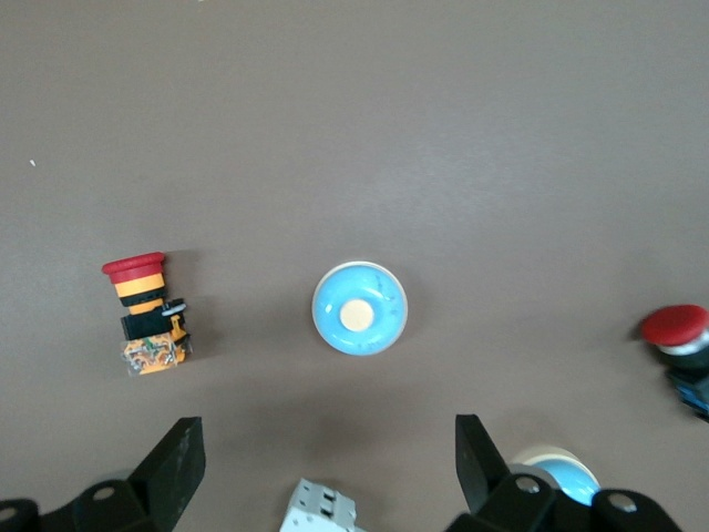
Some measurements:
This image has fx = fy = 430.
Q1. To approach the red-capped push button @ (147, 314) from the side away from the blue bell, do I come in from the left or right, in the camera view?
[a] left
[b] right
A1. a

Q2. Would a coin placed midway between the red-capped push button @ (147, 314) and the blue bell be on the left of the blue bell in the photo?
[a] yes
[b] no
A2. a

